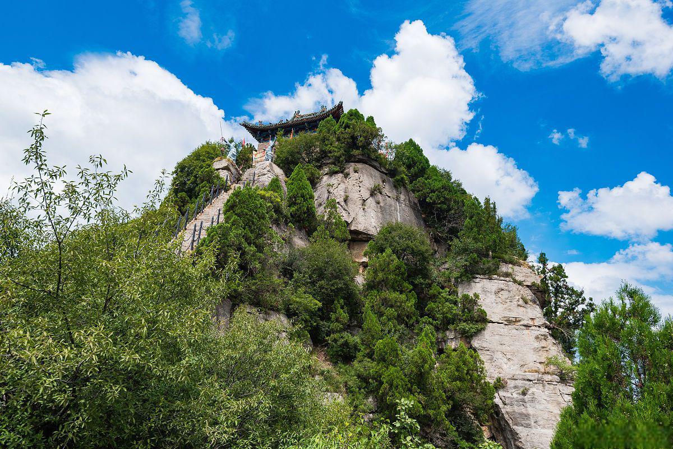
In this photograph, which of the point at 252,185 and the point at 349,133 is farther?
the point at 349,133

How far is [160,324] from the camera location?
21.3 ft

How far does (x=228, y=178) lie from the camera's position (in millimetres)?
30953

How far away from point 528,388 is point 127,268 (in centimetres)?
1920

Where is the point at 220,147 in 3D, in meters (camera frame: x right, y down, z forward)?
(-11.85, -7.88, 37.84)

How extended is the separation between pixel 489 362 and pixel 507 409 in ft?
8.44

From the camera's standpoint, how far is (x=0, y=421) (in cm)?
568

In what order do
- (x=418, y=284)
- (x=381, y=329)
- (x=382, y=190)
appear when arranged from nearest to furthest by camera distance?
(x=381, y=329), (x=418, y=284), (x=382, y=190)

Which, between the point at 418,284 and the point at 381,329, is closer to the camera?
the point at 381,329

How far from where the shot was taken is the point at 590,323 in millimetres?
7551

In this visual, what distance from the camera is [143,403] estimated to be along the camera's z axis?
6.95 meters

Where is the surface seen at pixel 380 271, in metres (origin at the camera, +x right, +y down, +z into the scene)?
(2.72, 2.88, 22.95)

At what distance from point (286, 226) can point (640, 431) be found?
76.0 ft

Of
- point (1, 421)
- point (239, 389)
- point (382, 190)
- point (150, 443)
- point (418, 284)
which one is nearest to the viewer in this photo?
point (1, 421)

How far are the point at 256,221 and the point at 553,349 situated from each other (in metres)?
17.6

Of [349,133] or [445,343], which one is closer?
[445,343]

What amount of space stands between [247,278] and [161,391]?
1082 centimetres

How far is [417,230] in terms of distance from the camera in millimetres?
26656

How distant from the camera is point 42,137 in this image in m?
6.48

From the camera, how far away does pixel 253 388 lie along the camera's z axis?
9016 millimetres

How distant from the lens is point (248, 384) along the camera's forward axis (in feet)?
29.7

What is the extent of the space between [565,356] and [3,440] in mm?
23239

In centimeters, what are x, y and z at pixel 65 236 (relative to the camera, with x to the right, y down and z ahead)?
(-524, 24, 719)
